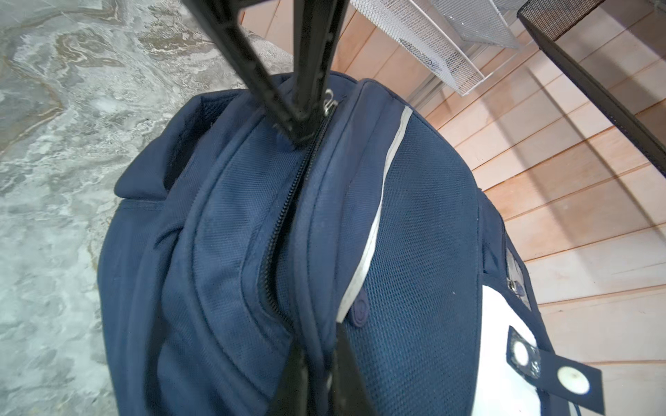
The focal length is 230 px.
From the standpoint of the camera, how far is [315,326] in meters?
0.08

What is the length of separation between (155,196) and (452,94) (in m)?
0.66

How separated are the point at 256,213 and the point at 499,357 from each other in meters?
0.18

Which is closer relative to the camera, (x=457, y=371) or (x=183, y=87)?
(x=457, y=371)

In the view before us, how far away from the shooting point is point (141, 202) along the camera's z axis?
0.13 metres

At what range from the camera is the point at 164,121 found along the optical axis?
239 millimetres

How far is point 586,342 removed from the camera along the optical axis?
0.34m

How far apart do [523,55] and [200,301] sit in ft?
2.19

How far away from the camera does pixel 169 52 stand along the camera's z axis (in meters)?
0.28

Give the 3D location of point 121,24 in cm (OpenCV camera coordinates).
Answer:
(-22.1, -19.1, 26.4)

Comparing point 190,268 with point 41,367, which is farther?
point 41,367

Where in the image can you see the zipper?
[284,215]

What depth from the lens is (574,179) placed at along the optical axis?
376mm

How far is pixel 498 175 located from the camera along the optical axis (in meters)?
0.46

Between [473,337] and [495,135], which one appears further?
[495,135]

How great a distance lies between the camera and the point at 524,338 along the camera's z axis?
0.17m

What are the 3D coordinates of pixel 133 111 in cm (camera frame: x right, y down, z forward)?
(-17.7, -8.3, 22.5)

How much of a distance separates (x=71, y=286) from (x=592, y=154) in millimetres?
640
